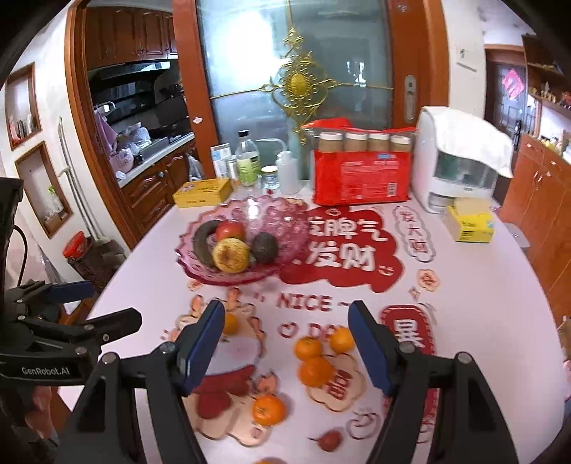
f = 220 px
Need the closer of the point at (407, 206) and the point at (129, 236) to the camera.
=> the point at (407, 206)
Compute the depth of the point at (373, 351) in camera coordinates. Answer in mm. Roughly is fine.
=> around 77 millimeters
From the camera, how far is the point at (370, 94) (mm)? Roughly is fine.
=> around 511 millimeters
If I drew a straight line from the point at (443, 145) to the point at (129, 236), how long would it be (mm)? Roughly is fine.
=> around 1562 millimeters
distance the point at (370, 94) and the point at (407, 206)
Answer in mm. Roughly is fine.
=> around 360 millimeters
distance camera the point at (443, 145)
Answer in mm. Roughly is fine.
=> around 361 millimeters
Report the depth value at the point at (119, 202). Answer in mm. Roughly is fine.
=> around 1000 millimeters
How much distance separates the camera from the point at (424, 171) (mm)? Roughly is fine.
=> around 480 millimeters
